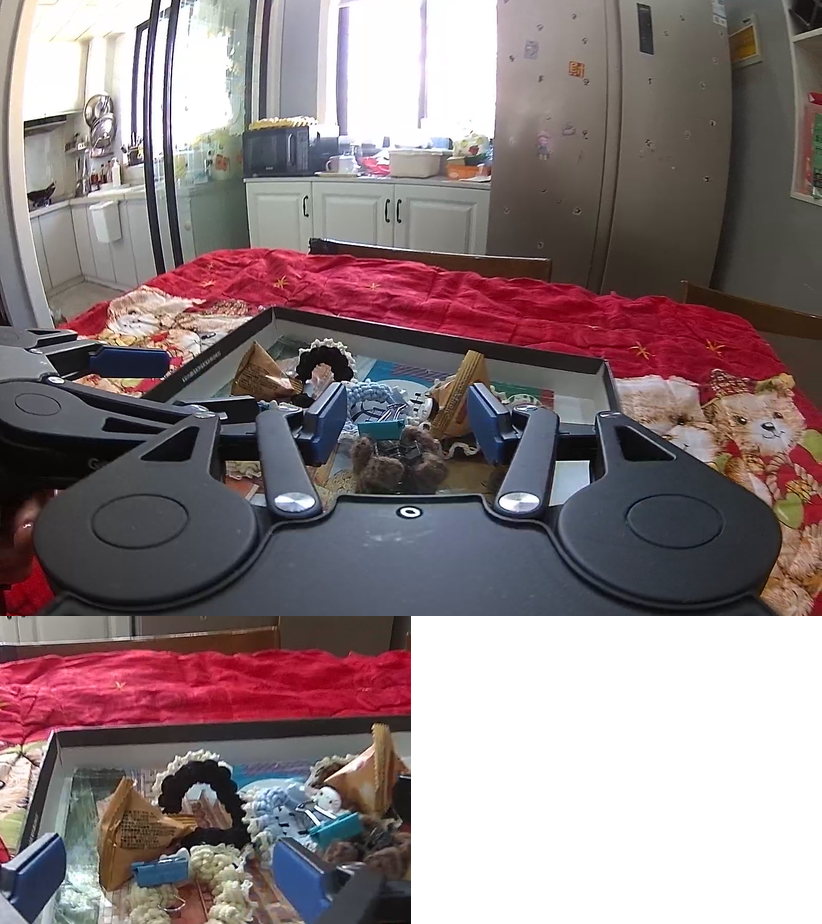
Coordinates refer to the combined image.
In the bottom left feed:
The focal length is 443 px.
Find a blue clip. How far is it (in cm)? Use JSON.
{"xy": [161, 870], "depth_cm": 20.5}
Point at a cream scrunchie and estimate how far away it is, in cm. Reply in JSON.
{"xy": [215, 916], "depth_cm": 19.3}
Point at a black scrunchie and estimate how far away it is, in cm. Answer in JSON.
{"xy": [208, 797], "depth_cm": 27.2}
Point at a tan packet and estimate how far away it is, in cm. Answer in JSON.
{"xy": [134, 827], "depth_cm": 22.3}
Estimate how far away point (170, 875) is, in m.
0.206
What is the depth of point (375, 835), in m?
0.217
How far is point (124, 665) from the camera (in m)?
0.520
